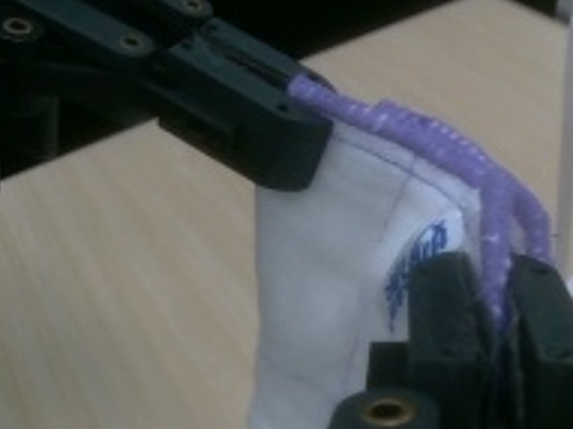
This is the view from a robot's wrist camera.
farthest of the spot at (550, 142) and the spot at (289, 256)	The spot at (550, 142).
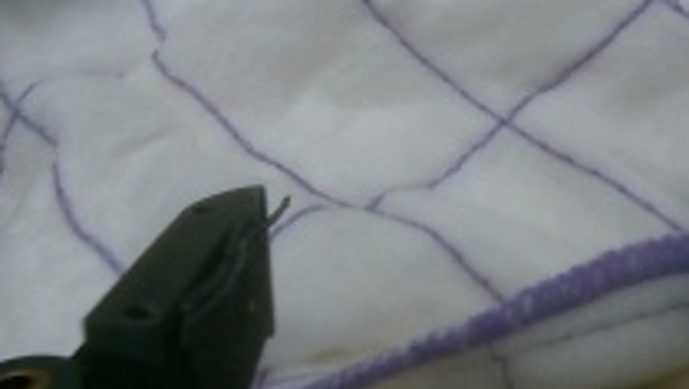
farthest of the spot at (545, 334) and the spot at (397, 126)	The spot at (397, 126).
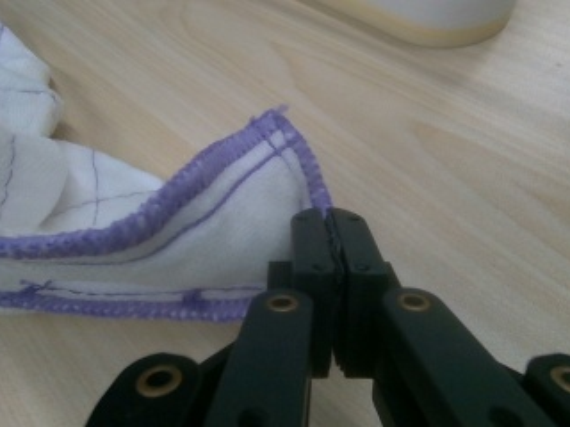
farthest of the spot at (161, 296) and the spot at (118, 109)	The spot at (118, 109).
